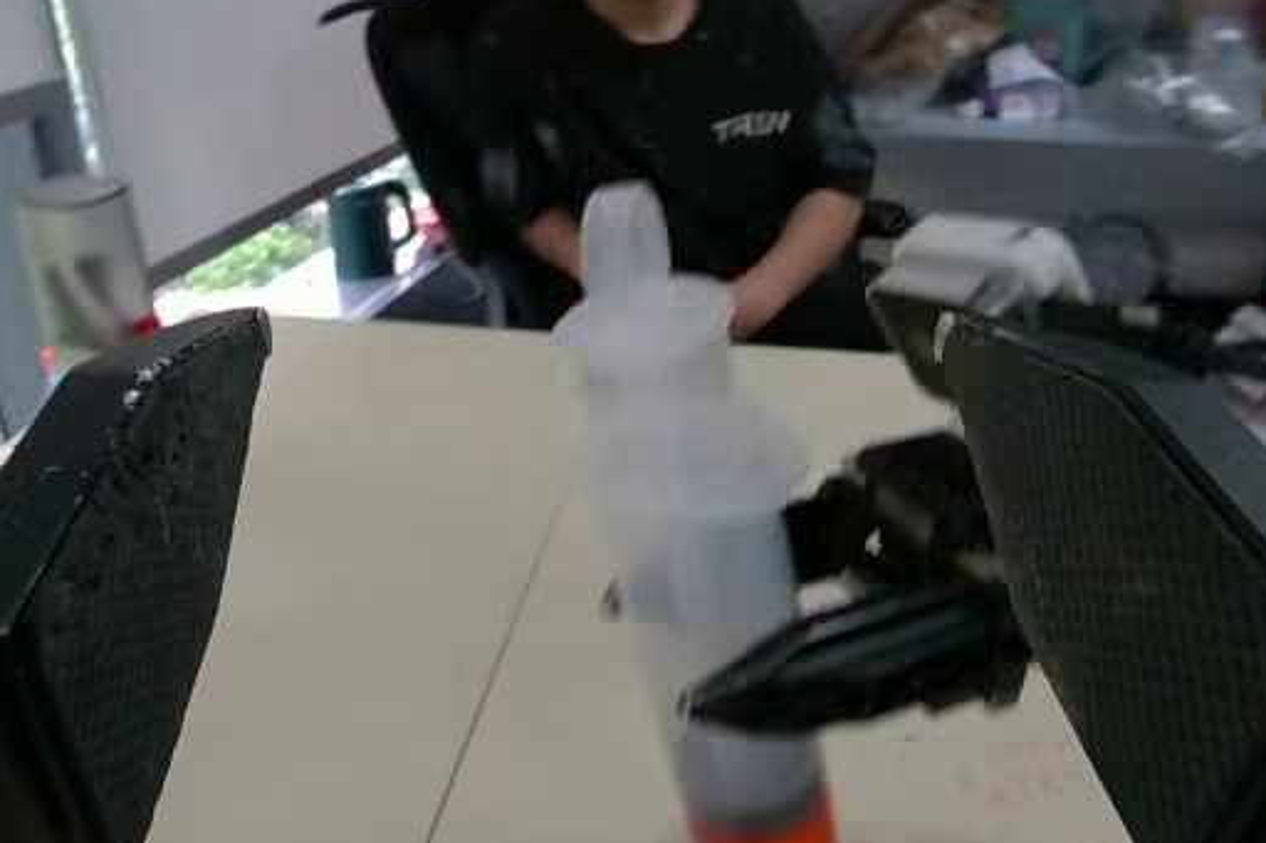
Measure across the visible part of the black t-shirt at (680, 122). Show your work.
Actual span ~ 41.5 cm
Edges: (487, 140), (849, 107)
Span in pixels = sqrt((849 - 487)**2 + (140 - 107)**2) = 364 px
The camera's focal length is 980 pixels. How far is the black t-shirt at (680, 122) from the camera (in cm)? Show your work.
Distance from the camera = focal length * actual span / span in pixels = 980 * 41.5 / 364 = 111.7 cm
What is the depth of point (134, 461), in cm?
7.0
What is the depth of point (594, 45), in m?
1.012
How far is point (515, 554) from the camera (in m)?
0.502
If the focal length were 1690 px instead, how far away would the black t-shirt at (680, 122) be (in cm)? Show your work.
Distance from the camera = focal length * actual span / span in pixels = 1690 * 41.5 / 364 = 192.7 cm
